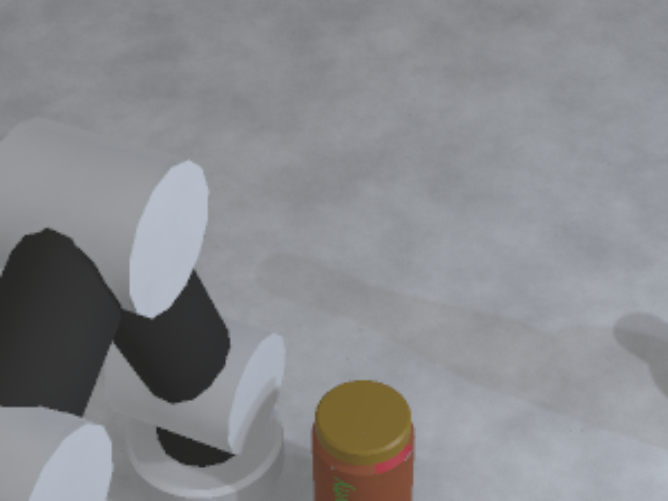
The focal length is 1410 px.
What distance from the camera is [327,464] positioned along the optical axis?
912 millimetres

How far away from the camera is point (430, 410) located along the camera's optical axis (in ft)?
3.475

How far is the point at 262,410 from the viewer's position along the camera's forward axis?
0.965m

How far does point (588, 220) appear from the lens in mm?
1205

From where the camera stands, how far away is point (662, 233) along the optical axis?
1192 millimetres

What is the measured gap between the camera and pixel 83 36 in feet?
4.619

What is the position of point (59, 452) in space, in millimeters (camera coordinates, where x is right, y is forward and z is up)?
(-130, 658, -96)

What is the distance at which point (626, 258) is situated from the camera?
117.1 centimetres

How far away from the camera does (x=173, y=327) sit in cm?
82.7

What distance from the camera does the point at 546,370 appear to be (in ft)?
3.564
